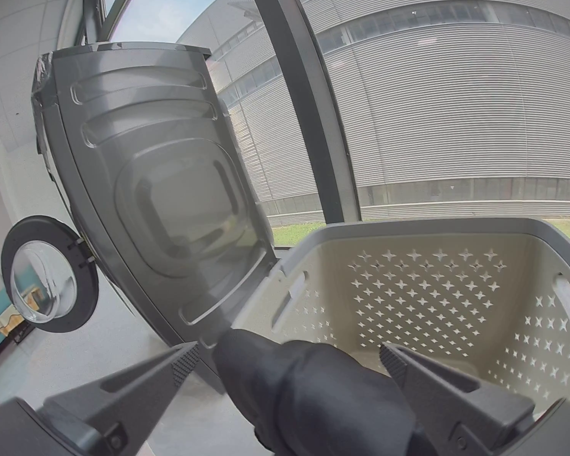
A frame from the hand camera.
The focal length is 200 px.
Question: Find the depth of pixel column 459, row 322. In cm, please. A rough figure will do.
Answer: 27

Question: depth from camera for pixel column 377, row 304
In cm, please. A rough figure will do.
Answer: 34

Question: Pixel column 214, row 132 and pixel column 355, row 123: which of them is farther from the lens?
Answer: pixel column 355, row 123

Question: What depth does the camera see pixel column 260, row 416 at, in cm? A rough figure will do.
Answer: 11

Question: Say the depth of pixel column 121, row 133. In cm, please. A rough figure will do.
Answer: 27

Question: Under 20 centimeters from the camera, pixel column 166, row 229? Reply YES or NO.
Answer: NO

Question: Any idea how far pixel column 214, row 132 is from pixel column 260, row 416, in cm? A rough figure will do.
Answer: 51

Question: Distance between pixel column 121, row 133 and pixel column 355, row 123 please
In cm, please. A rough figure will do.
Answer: 61

